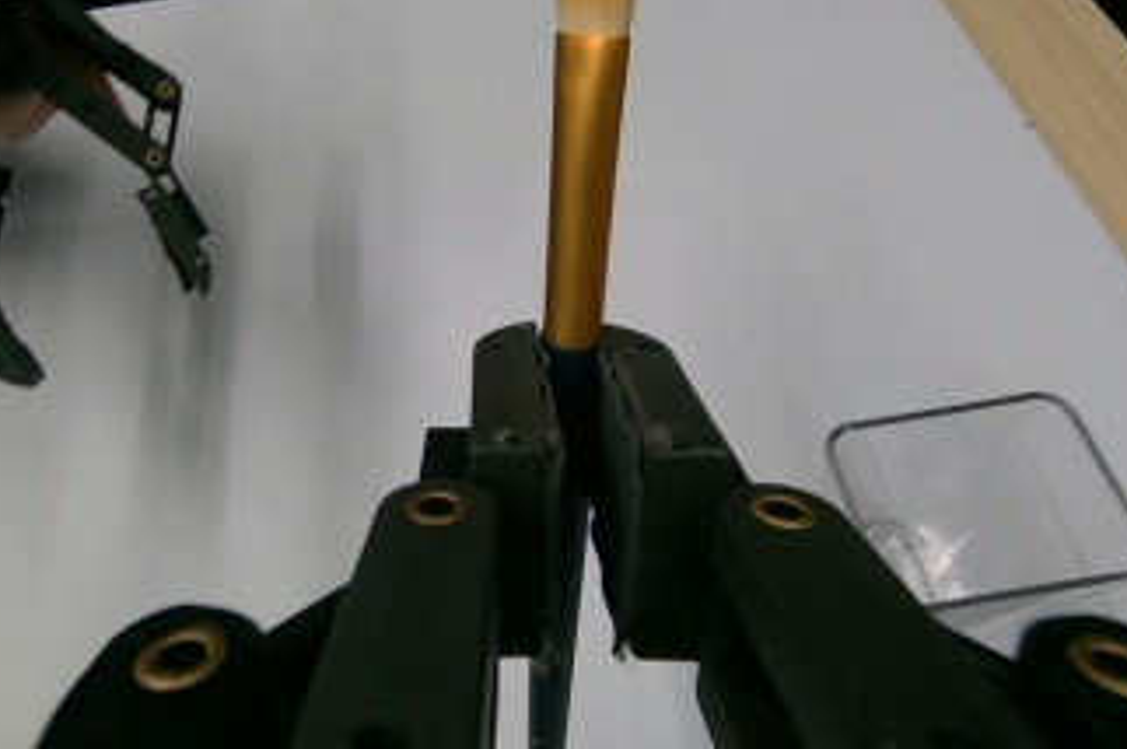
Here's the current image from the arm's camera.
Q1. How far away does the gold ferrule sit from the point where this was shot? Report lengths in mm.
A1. 80

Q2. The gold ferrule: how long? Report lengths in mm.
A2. 37

